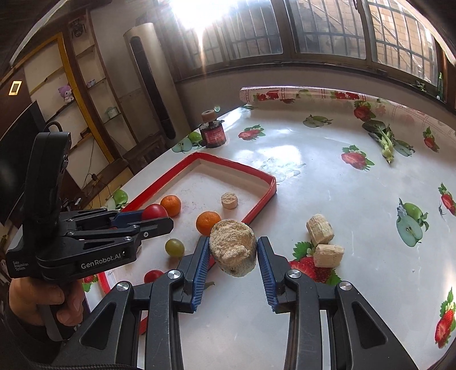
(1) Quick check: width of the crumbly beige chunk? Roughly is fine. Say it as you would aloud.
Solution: three centimetres
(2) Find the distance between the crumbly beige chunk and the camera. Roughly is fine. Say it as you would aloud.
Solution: eleven centimetres
